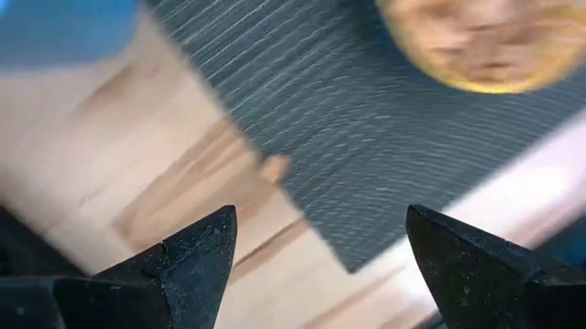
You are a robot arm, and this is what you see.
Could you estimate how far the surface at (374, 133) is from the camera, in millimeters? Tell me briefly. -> The range from the camera to the surface at (374, 133) is 209 mm.
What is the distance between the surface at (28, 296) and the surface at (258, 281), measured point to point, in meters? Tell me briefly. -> The surface at (258, 281) lies at a distance from the surface at (28, 296) of about 0.212 m.
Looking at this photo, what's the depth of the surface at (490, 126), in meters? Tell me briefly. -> The surface at (490, 126) lies at roughly 0.224 m from the camera.
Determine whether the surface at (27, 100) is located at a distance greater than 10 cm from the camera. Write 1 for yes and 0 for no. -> 1
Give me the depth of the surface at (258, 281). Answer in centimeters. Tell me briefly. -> Seen from the camera, the surface at (258, 281) lies at a depth of 23.3 cm.
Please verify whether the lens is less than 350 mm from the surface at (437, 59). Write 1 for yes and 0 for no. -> 1
